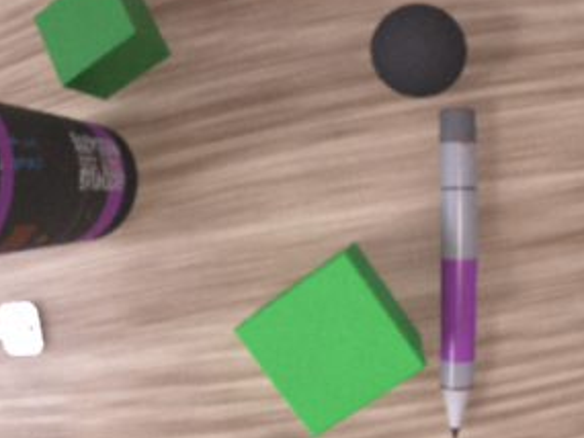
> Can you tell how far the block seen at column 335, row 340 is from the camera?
roughly 19.6 cm
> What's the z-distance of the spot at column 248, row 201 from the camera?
roughly 25.3 cm
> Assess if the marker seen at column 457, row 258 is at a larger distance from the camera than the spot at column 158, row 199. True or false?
false
